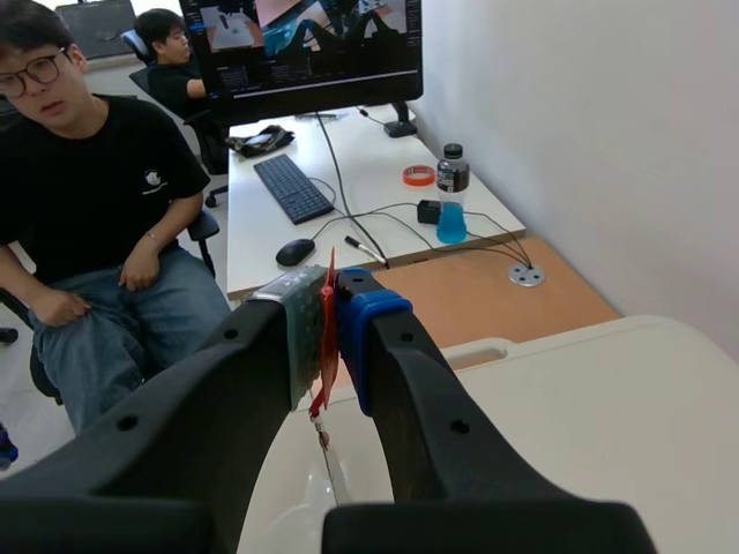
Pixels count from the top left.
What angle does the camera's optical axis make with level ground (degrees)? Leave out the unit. 38
